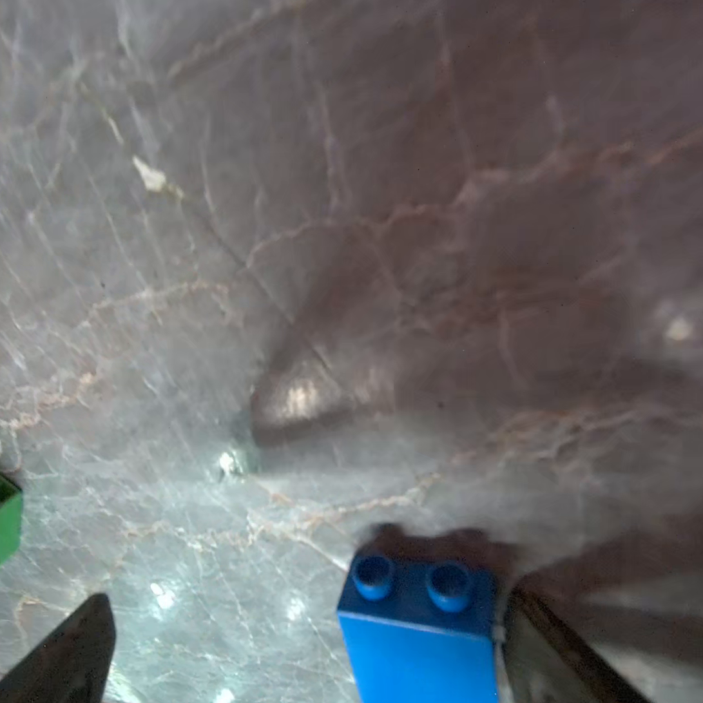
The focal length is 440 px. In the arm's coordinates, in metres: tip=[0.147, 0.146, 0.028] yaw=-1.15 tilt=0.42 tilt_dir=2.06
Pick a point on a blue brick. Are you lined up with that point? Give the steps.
Blue brick: at (423, 660)
Spot straight below the gripper: (329, 551)
Offset right in the picture ≈ 0.026 m
Offset up in the picture ≈ -0.006 m
Picture right, in the arm's axes = (cos(yaw), sin(yaw)) = (cos(-1.15), sin(-1.15)) = (0.408, -0.913)
Picture up, in the arm's axes = (-sin(yaw), cos(yaw)) = (0.913, 0.408)
Move = offset right × picture right + offset up × picture up = 0.026 × (0.408, -0.913) + (-0.006) × (0.913, 0.408) = (0.005, -0.026) m
Target = tip + move = (0.147, 0.146) + (0.005, -0.026) = (0.152, 0.120) m
Length of the move = √(0.005² + (-0.026)²) = 0.026 m
Lined up (within 0.02 m)? 0.026 ≥ 0.02, so no
